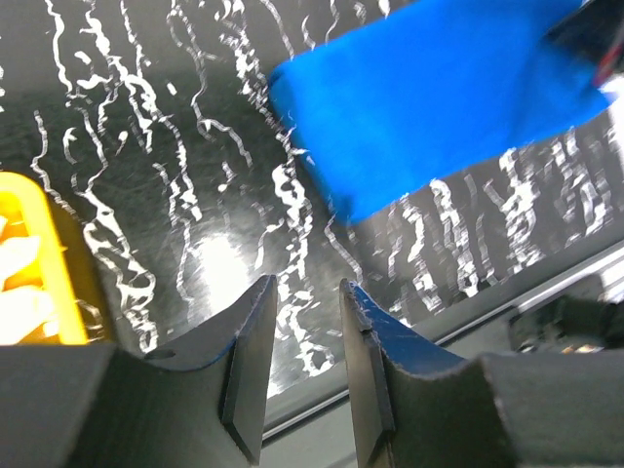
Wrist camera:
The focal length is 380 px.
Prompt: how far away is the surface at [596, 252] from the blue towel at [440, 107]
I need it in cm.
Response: 38.5

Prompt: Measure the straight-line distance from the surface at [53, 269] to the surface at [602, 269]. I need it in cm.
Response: 67.7

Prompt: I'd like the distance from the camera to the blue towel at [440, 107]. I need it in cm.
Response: 36.7

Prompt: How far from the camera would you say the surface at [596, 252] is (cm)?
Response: 56.0

